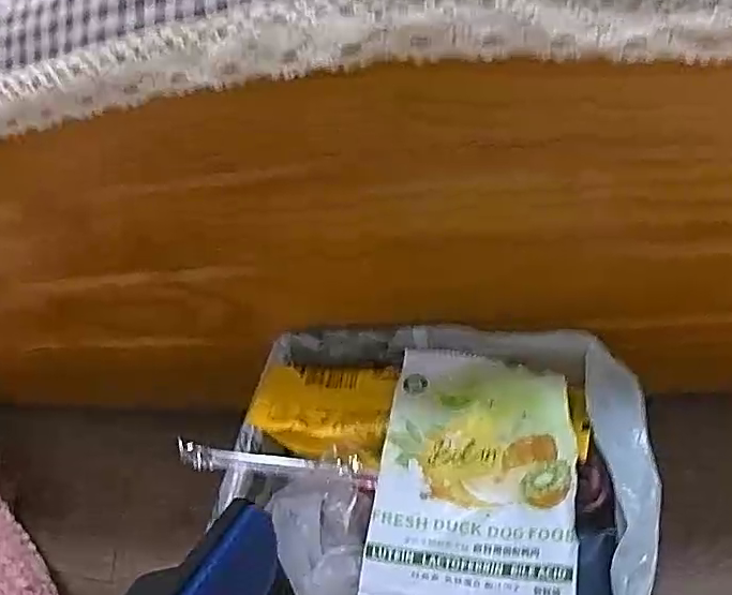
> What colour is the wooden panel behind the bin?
Orange-brown
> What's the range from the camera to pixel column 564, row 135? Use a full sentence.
Along the camera's viewing axis, pixel column 564, row 135 is 31.1 centimeters out.
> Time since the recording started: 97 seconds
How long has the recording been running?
97 seconds
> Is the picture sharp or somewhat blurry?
Somewhat blurry
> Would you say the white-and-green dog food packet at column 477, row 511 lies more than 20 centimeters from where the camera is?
Yes
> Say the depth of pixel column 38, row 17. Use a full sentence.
The estimated depth of pixel column 38, row 17 from the camera is 32.5 centimeters.
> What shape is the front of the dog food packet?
It is roughly a rectangle, taller than it is wide.
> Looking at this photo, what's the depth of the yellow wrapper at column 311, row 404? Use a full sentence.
The camera is separated from the yellow wrapper at column 311, row 404 by 44.2 centimeters.
